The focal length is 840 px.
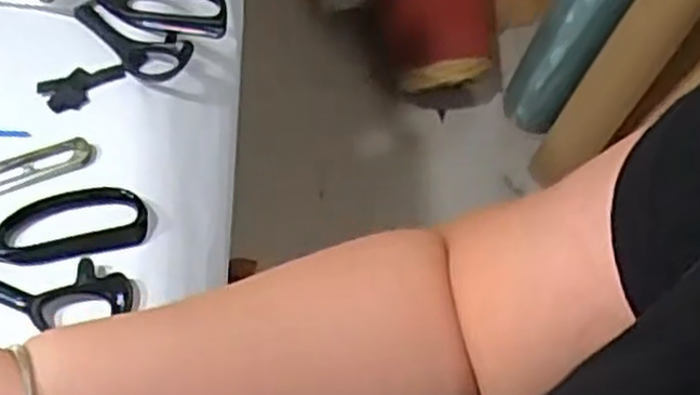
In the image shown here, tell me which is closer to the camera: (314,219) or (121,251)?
(121,251)

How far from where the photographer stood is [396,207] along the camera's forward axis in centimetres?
133.1

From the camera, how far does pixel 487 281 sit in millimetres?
353

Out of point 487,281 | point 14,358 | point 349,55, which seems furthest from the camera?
point 349,55

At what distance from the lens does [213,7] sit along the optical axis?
56.0 cm

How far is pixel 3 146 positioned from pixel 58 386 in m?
0.280

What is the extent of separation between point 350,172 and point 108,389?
1012 millimetres

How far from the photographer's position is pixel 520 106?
1310 mm

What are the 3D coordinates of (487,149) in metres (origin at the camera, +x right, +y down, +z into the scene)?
(0.211, -0.073, 1.338)

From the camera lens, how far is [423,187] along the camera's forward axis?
1328 mm

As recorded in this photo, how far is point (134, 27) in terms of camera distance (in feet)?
1.770

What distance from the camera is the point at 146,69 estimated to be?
1.736 feet

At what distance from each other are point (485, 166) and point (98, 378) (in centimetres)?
110.9

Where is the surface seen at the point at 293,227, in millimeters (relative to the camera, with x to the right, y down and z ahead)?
(-88, 47, 1271)

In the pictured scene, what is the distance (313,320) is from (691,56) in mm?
868

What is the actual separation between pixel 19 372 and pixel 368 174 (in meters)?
1.043

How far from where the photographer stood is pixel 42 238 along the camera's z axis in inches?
18.19

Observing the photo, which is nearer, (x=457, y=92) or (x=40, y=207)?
(x=40, y=207)

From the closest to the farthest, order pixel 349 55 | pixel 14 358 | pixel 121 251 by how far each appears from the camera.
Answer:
1. pixel 14 358
2. pixel 121 251
3. pixel 349 55

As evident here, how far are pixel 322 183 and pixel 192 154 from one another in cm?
74.2

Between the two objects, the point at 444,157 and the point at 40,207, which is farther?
the point at 444,157

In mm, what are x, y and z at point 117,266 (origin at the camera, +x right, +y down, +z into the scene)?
(-132, 39, 460)

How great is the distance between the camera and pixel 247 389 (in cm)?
29.3
